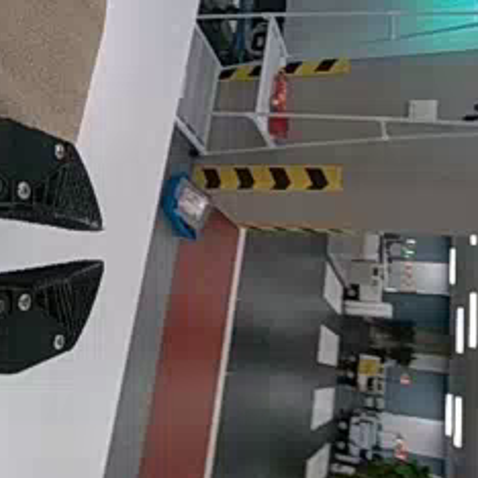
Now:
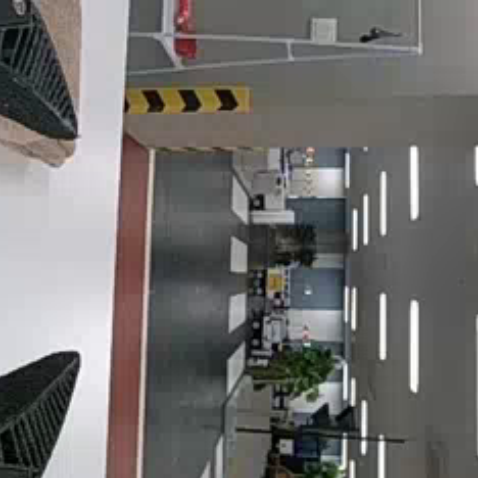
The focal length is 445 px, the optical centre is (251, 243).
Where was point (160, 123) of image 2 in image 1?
[250, 200]
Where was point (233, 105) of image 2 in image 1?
[324, 184]
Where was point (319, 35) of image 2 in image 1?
[418, 116]
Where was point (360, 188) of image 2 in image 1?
[467, 285]
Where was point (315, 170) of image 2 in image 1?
[416, 263]
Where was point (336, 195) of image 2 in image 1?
[438, 291]
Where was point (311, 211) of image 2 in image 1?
[411, 306]
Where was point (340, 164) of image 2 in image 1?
[444, 259]
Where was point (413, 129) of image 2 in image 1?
out of view
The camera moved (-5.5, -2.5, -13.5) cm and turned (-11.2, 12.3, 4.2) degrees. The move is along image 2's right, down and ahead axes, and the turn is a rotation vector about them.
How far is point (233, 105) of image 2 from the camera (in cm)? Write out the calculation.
Match in image 1: (324, 184)
Lens distortion: small
Without the rotation = (324, 184) rotated by (11.2, -12.3, -4.2) degrees = (221, 91)
Parallax in y = 91 - 105 = -14 px
Pixels from centre = 91 - 243 = -152 px
Depth = (focal length * move down - pixels from centre * move ahead) / parallax = (445 * (-2.5) - (-152) * (-13.5)) / (-14) = (-1112.5 - 2052) / (-14) = -3164.5 / (-14) = 226.0 cm
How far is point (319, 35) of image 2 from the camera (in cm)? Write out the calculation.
Match in image 1: (418, 116)
Lens distortion: small
Without the rotation = (418, 116) rotated by (11.2, -12.3, -4.2) degrees = (311, 16)
Parallax in y = 16 - 35 = -19 px
Pixels from centre = 16 - 243 = -227 px
Depth = (focal length * move down - pixels from centre * move ahead) / parallax = (445 * (-2.5) - (-227) * (-13.5)) / (-19) = (-1112.5 - 3064.5) / (-19) = -4177 / (-19) = 219.8 cm
